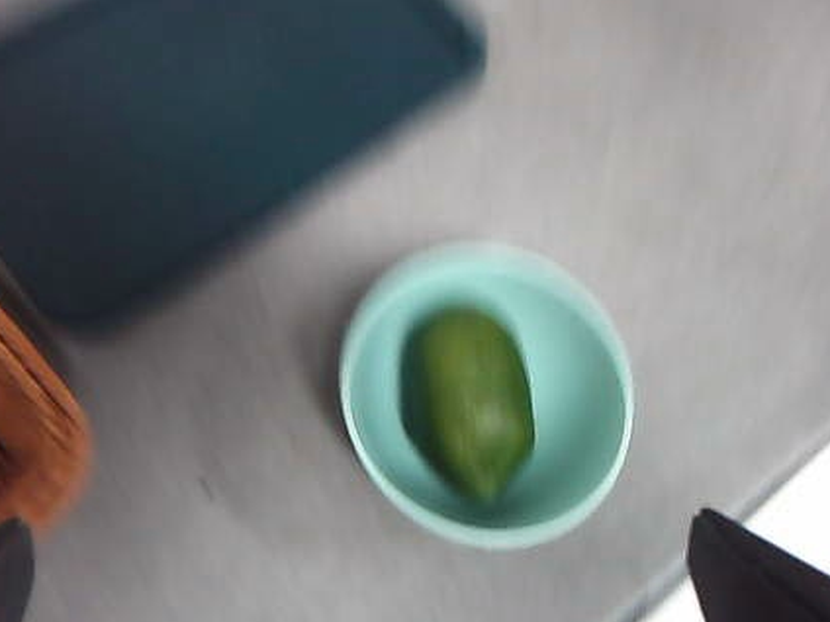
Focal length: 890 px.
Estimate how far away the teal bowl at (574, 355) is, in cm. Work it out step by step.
Real size ≈ 12.3 cm
Edges: (341, 396), (633, 396)
Size in pixels = 633 − 341 = 292 px
Distance from the camera = focal length × real size ÷ size in pixels = 890 × 12.3 ÷ 292 = 37.5 cm
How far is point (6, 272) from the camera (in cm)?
41.4
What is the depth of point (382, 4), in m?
0.487
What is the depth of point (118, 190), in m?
0.434
